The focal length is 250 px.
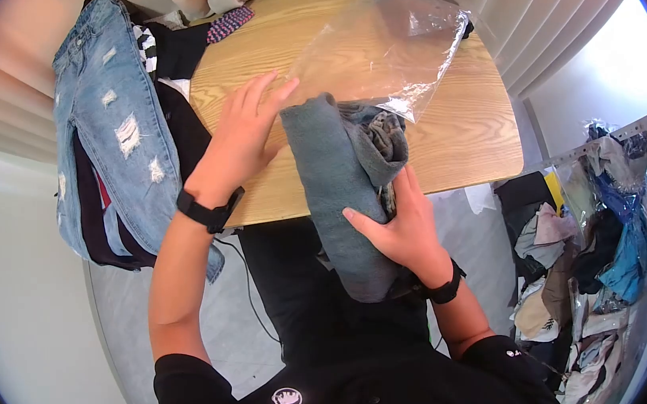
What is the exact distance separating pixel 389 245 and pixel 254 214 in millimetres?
229

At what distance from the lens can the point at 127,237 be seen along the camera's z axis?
1.389 ft

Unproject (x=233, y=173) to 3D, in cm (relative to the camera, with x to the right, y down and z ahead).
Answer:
(-10.2, -3.2, 26.2)

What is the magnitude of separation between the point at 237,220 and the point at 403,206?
0.273 metres

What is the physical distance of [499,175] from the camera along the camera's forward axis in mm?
365

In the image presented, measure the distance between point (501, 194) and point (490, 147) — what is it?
2.630 feet

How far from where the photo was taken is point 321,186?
0.273 m

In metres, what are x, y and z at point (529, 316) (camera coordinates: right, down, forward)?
(0.958, 0.544, 0.731)

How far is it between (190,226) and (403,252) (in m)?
0.251

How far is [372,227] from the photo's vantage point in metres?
0.278

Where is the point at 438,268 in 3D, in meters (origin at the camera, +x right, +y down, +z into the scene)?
(0.144, 0.083, 0.275)

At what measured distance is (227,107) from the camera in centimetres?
28.1

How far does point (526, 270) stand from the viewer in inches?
32.35

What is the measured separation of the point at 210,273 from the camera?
0.512 metres

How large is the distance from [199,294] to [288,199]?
205 mm

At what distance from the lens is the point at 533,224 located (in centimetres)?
81.9

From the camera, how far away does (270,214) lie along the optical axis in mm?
396
